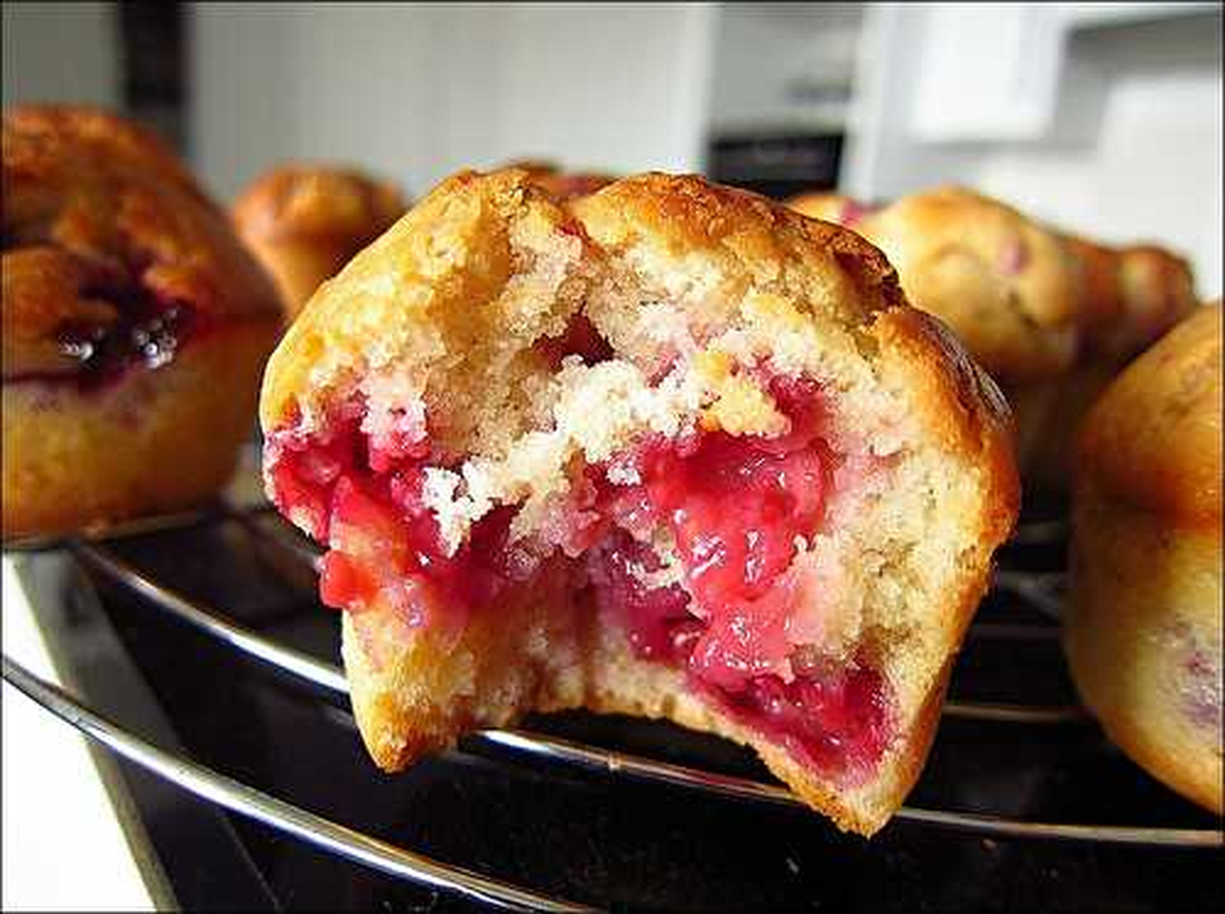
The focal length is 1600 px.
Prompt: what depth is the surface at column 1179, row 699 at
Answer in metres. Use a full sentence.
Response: The z-distance from the camera to the surface at column 1179, row 699 is 0.163 metres.

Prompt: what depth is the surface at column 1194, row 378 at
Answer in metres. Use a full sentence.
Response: The z-distance from the camera to the surface at column 1194, row 378 is 0.169 metres.

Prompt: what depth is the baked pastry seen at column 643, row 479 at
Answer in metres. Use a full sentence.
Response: The z-distance from the camera to the baked pastry seen at column 643, row 479 is 0.145 metres.

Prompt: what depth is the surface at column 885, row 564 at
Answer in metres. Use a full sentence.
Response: The z-distance from the camera to the surface at column 885, row 564 is 0.144 metres.

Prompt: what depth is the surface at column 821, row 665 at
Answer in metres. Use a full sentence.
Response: The z-distance from the camera to the surface at column 821, row 665 is 0.146 metres.

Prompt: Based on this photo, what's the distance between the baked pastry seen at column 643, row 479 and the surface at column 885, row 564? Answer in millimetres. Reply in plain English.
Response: Straight-line distance, the baked pastry seen at column 643, row 479 to the surface at column 885, row 564: 23 millimetres.

